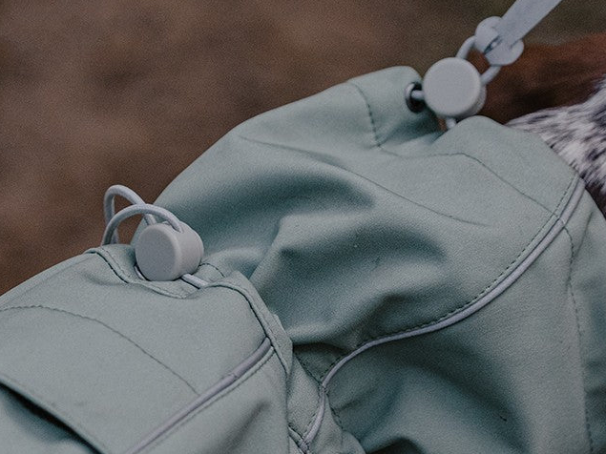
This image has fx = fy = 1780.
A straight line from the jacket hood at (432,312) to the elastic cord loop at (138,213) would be 0.107 meters long.
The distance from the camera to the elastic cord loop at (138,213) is 0.612 meters.
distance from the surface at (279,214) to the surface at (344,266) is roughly 0.035 meters
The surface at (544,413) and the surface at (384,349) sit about 0.062 meters from each other.
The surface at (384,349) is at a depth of 0.626 meters.
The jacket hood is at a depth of 0.612 meters.
